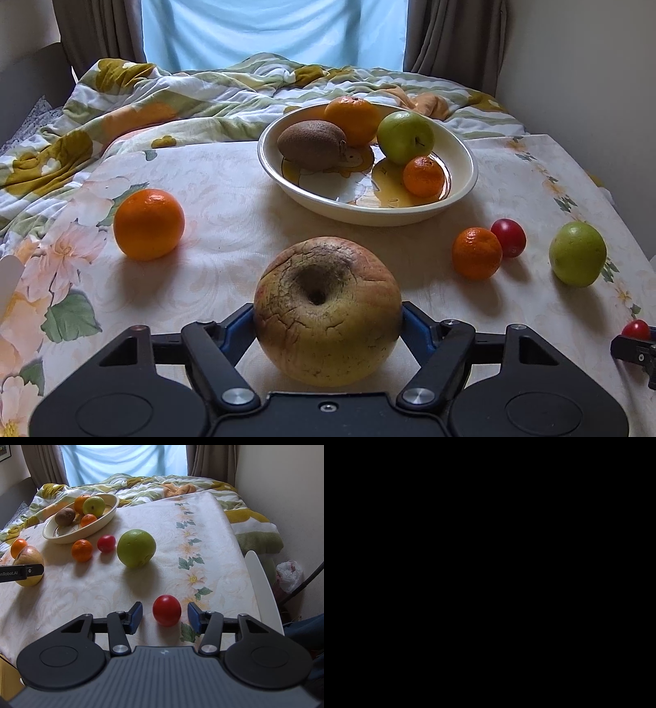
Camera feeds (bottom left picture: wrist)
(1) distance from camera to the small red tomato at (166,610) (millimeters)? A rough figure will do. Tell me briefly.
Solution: Maybe 125 millimetres.
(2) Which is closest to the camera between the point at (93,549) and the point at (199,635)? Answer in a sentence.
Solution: Pretty sure it's the point at (199,635).
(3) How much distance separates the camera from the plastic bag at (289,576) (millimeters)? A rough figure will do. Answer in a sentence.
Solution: It's about 482 millimetres away.
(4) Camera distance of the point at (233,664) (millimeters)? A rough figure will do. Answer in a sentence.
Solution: Its depth is about 44 millimetres.
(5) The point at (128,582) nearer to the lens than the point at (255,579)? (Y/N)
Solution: N.
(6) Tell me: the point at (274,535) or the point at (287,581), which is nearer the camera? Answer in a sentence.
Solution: It looks like the point at (274,535) is nearer.
